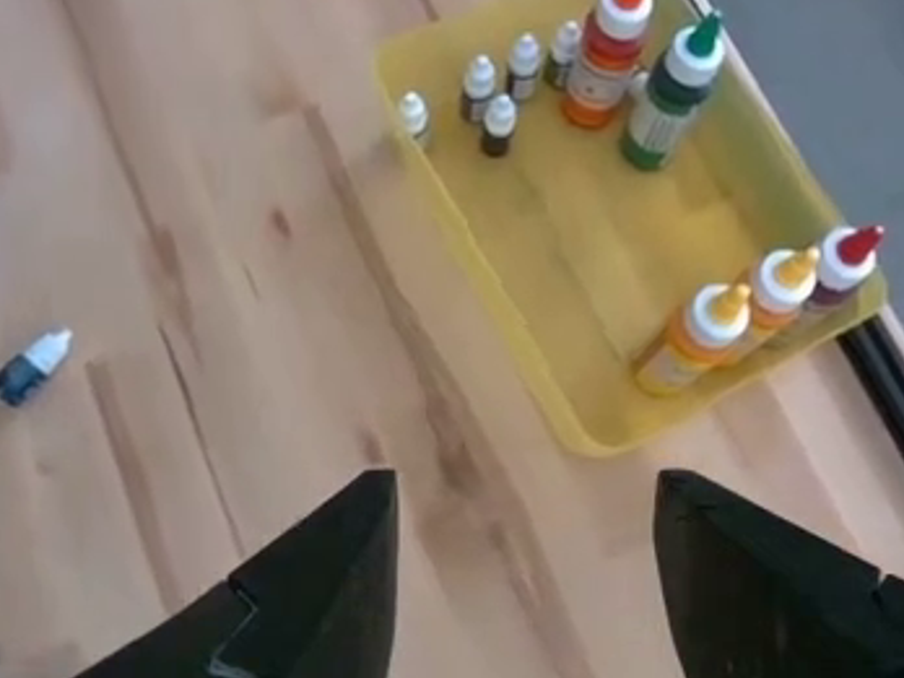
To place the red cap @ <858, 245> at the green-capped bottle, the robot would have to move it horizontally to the left in the image.
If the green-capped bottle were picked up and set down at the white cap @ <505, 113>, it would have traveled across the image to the left.
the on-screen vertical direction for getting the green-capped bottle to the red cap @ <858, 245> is down
